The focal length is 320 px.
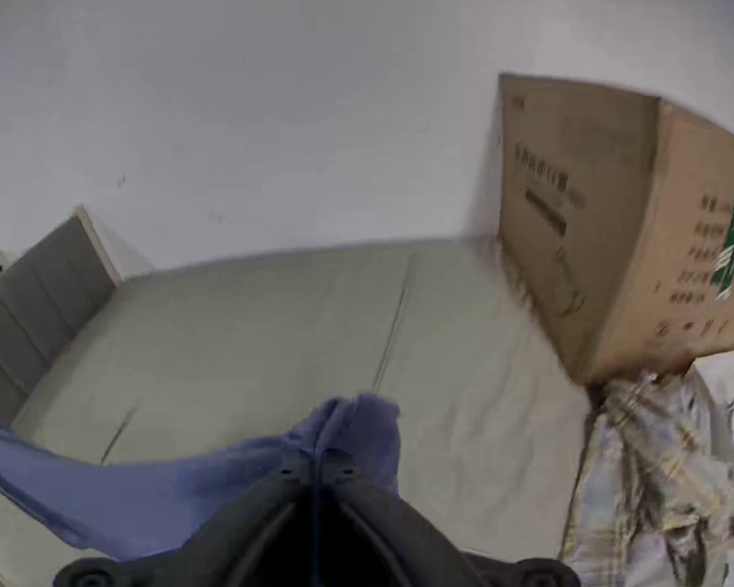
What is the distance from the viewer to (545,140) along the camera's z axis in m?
0.581

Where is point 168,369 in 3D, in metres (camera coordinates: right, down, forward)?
(-0.463, 0.175, 0.640)

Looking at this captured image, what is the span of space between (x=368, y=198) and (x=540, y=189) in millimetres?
499

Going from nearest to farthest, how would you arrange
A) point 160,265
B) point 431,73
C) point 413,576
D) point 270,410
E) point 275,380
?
point 413,576, point 270,410, point 275,380, point 431,73, point 160,265

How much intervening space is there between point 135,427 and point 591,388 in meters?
0.921

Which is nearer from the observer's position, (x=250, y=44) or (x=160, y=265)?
(x=250, y=44)

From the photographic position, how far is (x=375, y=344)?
65.3 centimetres

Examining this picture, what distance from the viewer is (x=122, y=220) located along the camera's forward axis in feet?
3.175

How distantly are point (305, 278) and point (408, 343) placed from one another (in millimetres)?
383

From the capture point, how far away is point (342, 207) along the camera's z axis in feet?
3.204

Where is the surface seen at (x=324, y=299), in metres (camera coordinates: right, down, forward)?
(-0.105, 0.015, 0.796)

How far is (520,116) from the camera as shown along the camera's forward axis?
681 mm

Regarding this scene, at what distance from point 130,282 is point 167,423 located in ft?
2.819

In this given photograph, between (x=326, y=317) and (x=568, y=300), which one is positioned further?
(x=326, y=317)

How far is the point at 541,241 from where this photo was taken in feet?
2.219

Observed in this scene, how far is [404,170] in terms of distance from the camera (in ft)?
2.968

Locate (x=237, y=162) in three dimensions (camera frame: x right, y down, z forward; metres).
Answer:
(-0.383, -0.413, 0.881)

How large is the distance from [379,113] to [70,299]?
4.019ft

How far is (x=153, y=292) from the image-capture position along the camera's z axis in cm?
95.5

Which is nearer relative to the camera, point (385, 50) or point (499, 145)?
point (385, 50)

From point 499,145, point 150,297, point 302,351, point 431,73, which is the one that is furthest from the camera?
point 150,297

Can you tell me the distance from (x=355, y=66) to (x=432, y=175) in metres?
0.378

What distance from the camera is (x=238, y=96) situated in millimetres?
763
